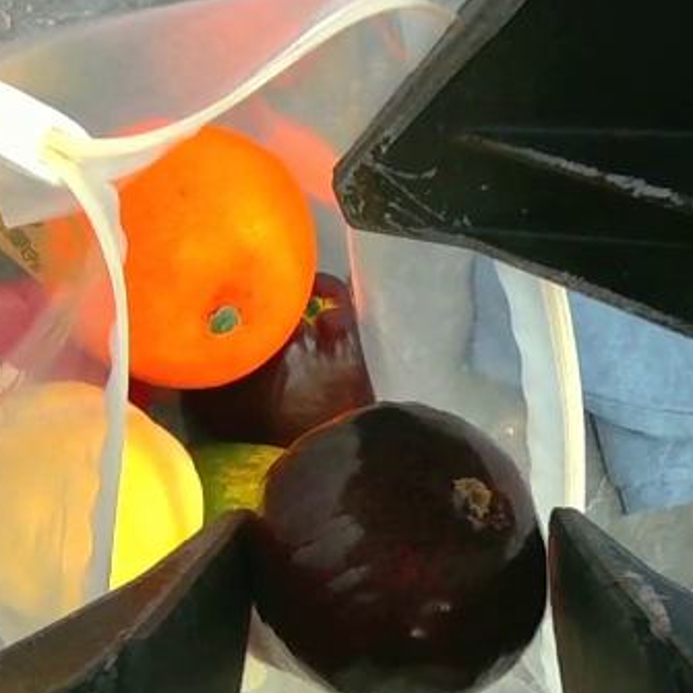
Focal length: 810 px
[INFO] distance camera to the dark purple fruit near (402,553) (cm): 12.5
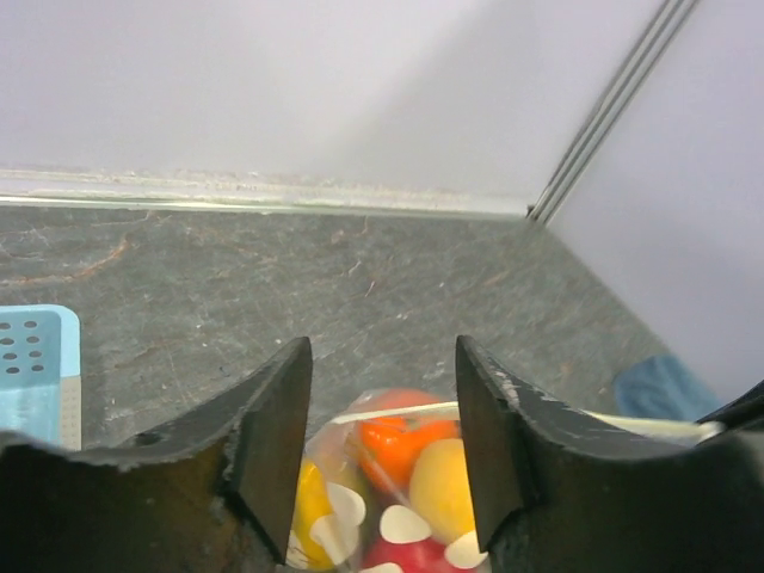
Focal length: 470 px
[INFO] distance camera to the basket near (41,388) (cm): 36.0
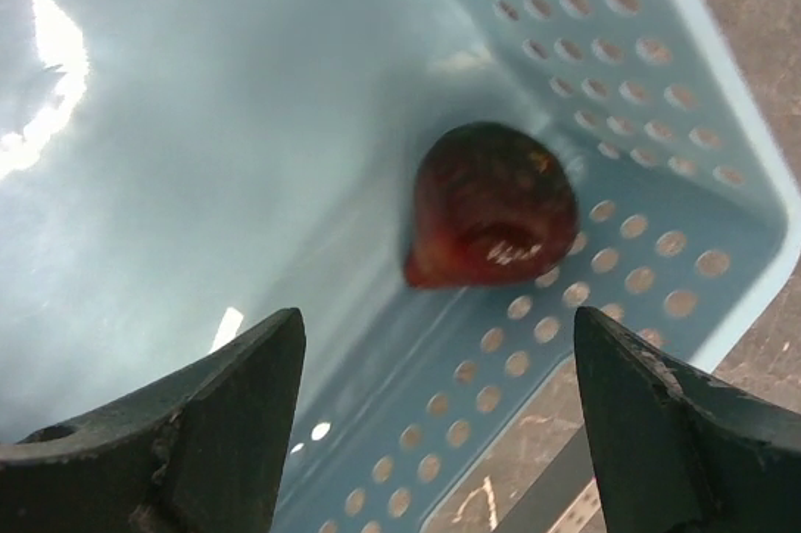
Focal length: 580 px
[INFO] distance camera to the basket near (286,43) (cm): 16.0
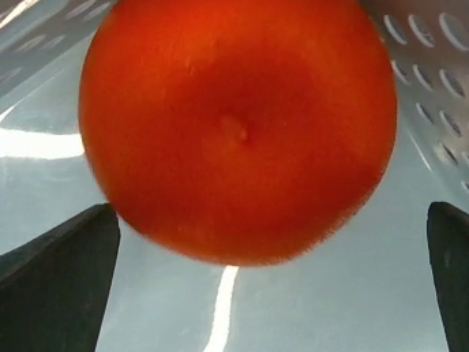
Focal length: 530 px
[INFO] distance camera to the round orange toy fruit near (237,101) (cm): 10.8
